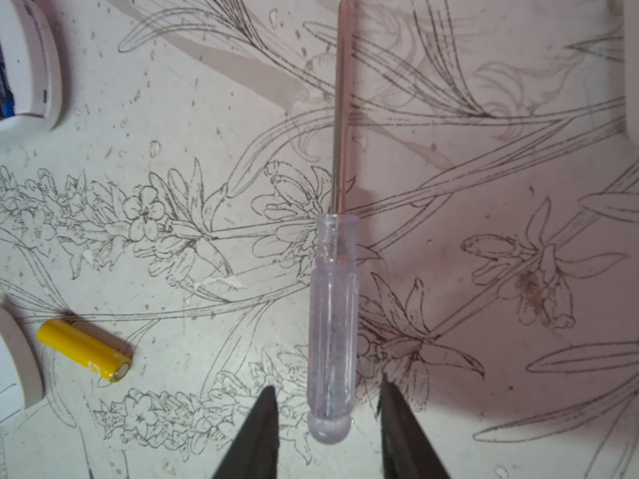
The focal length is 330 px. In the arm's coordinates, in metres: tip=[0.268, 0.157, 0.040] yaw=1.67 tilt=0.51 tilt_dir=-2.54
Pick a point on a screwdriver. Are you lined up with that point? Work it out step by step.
Screwdriver: at (332, 328)
Going straight down, the gripper lands at: (344, 358)
Gap right in the picture ≈ -0.005 m
Gap up in the picture ≈ 0.011 m
Picture right, in the arm's axes = (cos(yaw), sin(yaw)) = (cos(1.67), sin(1.67)) = (-0.099, 0.995)
Picture up, in the arm's axes = (-sin(yaw), cos(yaw)) = (-0.995, -0.099)
Move = gap right × picture right + gap up × picture up = -0.005 × (-0.099, 0.995) + 0.011 × (-0.995, -0.099) = (-0.010, -0.006) m
Target = tip + move = (0.268, 0.157) + (-0.010, -0.006) = (0.258, 0.151) m
Length of the move = √((-0.010)² + (-0.006)²) = 0.012 m
Lined up (within 0.02 m)? 0.012 < 0.02, so yes
